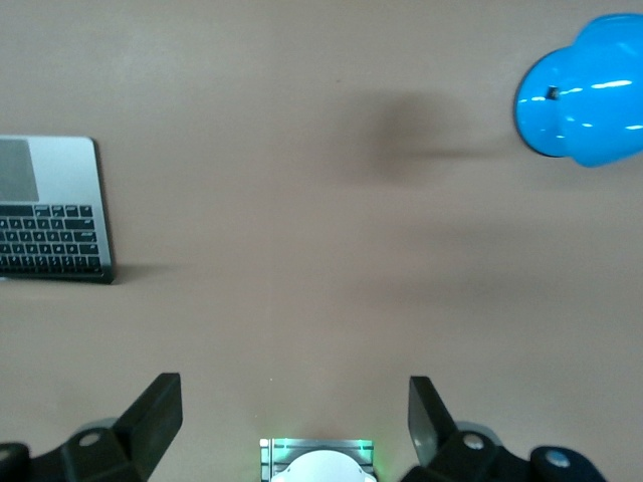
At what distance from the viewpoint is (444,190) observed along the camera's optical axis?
1.819 feet

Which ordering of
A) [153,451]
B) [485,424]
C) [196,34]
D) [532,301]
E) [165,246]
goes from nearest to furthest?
[153,451] → [196,34] → [165,246] → [532,301] → [485,424]

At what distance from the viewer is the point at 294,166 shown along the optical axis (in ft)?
1.77

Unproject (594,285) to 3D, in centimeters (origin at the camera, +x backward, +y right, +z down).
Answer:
(-60.3, 42.3, 6.7)

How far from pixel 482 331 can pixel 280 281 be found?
332mm

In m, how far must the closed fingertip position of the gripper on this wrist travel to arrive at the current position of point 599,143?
0.31

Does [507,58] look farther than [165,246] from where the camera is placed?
No

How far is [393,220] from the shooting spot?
56.5cm

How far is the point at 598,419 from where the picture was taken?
2.216ft

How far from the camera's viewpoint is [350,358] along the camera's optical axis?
628 mm

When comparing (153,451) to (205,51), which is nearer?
(153,451)

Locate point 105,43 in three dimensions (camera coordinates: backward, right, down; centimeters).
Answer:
(-48.9, -27.7, -25.3)

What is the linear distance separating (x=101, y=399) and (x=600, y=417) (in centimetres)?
85.3

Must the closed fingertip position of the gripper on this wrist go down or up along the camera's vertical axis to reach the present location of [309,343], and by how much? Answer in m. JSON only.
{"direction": "down", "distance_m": 0.101}

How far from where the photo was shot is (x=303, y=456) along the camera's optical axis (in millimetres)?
667

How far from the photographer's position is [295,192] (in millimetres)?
549

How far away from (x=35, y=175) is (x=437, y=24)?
1.873 feet

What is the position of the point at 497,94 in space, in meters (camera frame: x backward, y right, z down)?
(-0.519, 0.234, -0.199)

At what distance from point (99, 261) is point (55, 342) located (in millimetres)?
166

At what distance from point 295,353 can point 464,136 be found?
41.3cm

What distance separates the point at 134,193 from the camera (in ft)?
1.78

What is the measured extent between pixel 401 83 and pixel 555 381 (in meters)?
0.55

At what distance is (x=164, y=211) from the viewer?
0.55 metres

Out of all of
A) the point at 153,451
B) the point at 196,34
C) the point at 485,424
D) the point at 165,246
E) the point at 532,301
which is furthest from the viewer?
the point at 485,424

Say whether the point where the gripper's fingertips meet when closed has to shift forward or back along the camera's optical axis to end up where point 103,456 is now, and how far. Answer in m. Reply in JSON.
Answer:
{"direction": "back", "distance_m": 0.066}

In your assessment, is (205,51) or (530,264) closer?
(205,51)

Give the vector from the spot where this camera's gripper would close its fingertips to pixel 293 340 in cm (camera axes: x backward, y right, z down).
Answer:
(-45.2, -3.7, 9.6)
